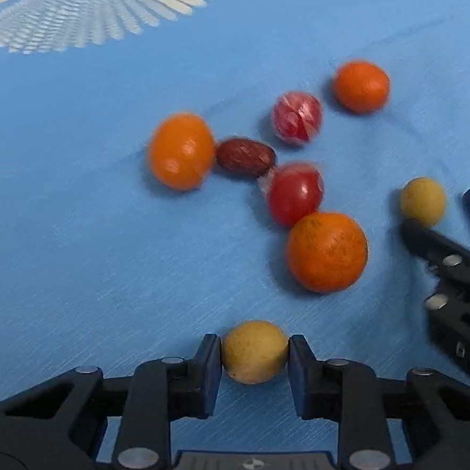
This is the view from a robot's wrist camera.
Would you mind estimating how wide the brown date at pixel 246,157 is? Answer: about 2.0 cm
Can I get the width of the wrapped red fruit at pixel 297,116? Answer: about 2.8 cm
Which lies at the greater depth: the yellow fruit at pixel 255,351 or the big orange at pixel 326,251? Answer: the big orange
Using depth, how far is the blue cloth at pixel 30,239 from the big orange at pixel 326,251? Answer: about 15.6 cm
